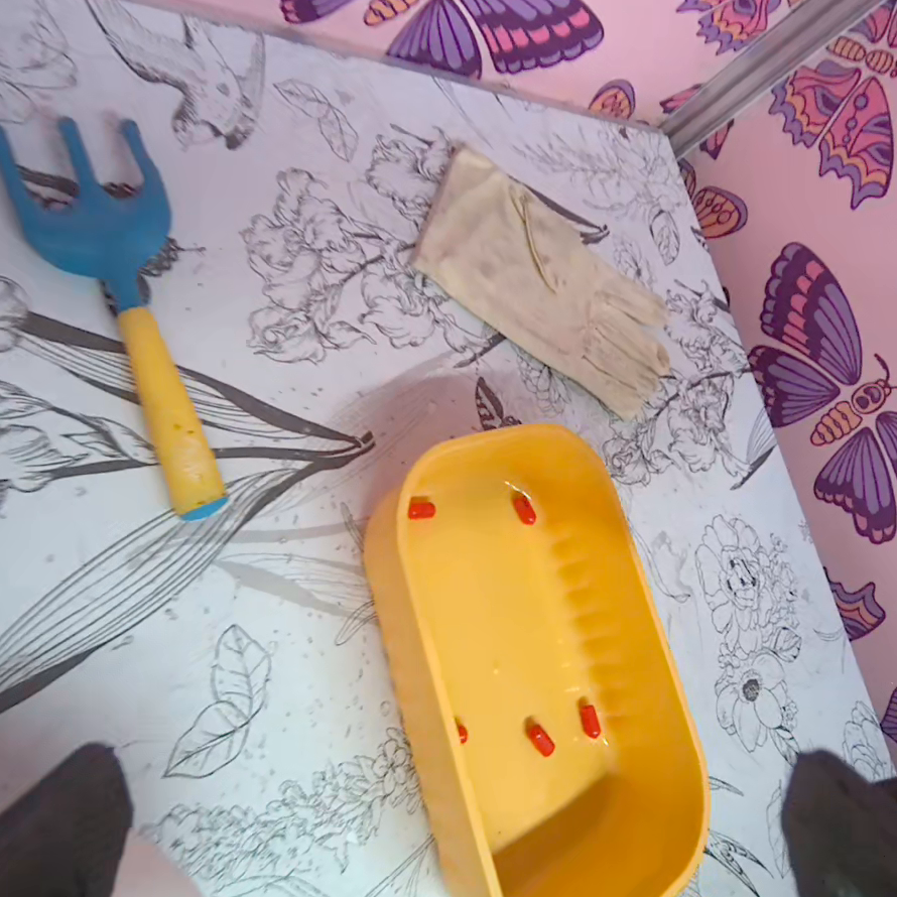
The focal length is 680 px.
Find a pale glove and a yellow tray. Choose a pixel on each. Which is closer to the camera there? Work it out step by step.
Pale glove: at (508, 258), depth ~ 53.5 cm
Yellow tray: at (515, 611), depth ~ 43.6 cm
Depths: 43.6 < 53.5
Closer to the camera: yellow tray
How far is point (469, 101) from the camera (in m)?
0.579
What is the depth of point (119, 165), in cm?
38.0
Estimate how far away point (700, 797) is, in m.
0.390
